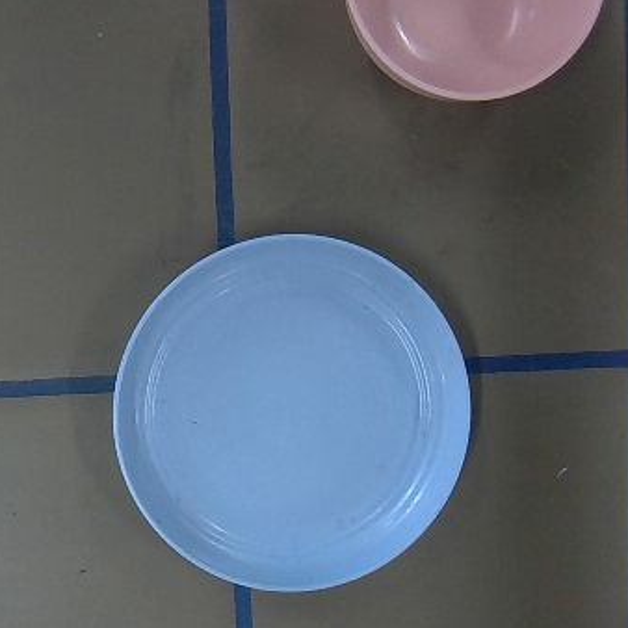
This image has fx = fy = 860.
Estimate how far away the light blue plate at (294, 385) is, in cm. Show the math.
True size ≈ 20.1 cm
Edges: (114, 412), (469, 412)
Apparent size = 469 − 114 = 355 px
Depth = focal length × true size ÷ apparent size = 860 × 20.1 ÷ 355 = 48.7 cm
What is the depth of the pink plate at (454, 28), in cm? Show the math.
True size ≈ 12.0 cm
Edges: (355, 31), (589, 31)
Apparent size = 589 − 355 = 234 px
Depth = focal length × true size ÷ apparent size = 860 × 12.0 ÷ 234 = 44.1 cm
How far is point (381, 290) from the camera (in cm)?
48.5
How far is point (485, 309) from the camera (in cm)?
50.3
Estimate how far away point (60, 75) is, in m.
0.486
